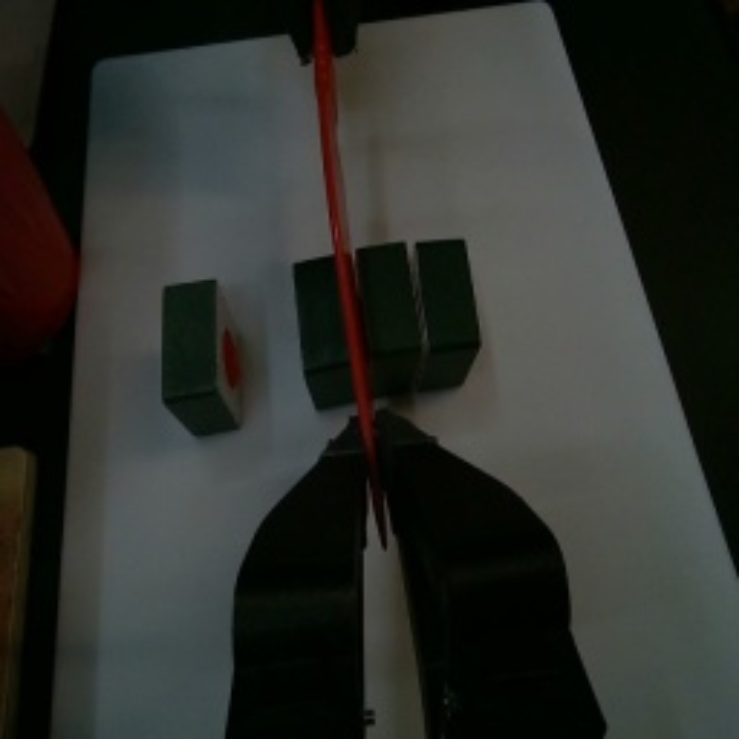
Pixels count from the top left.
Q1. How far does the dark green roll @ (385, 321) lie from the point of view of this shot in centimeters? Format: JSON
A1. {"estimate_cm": 15.9}

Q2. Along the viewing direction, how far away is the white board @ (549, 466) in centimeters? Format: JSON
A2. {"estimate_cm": 17.6}

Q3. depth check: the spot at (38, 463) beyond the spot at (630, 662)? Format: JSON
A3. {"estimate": true}

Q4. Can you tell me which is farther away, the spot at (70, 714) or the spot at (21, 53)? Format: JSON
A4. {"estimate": "spot at (21, 53)"}

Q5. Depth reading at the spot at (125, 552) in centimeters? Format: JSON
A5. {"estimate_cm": 16.7}

